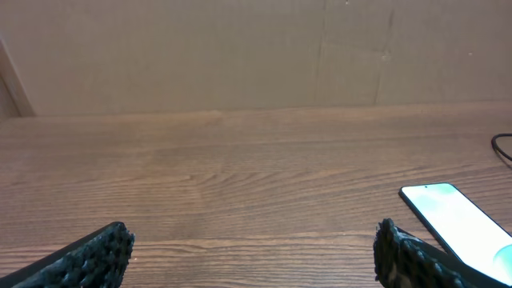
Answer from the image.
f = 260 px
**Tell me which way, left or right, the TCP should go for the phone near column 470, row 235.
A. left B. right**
B

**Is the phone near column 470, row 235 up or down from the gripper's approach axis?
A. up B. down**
B

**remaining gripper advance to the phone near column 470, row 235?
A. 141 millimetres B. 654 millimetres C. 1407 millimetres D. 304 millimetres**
A

